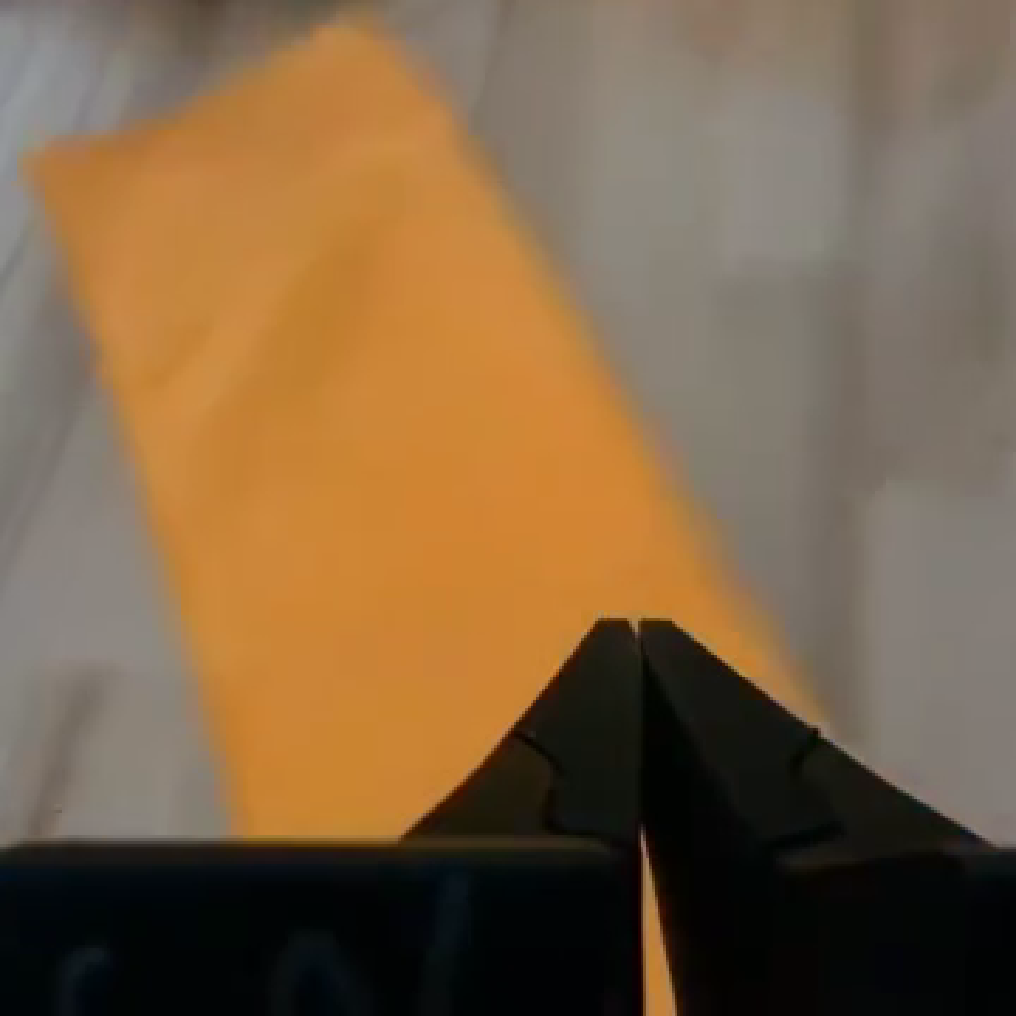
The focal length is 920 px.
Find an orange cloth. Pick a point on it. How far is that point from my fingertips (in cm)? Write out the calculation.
Where the fingertips would meet: pixel (651, 675), depth ≈ 11.0 cm
Orange cloth: pixel (419, 506), depth ≈ 27.2 cm
Forward = object depth − fingertip depth = 27.2 − 11.0 = 16.2 cm
Right of the fingertips ≈ -5.4 cm
Down from the fingertips ≈ -2.2 cm
Distance = √(forward² + right² + down²) = √(16.2² + (-5.4)² + (-2.2)²) = 17.2 cm
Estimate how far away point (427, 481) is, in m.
0.276
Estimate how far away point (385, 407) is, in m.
0.287
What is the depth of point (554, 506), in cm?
26.9
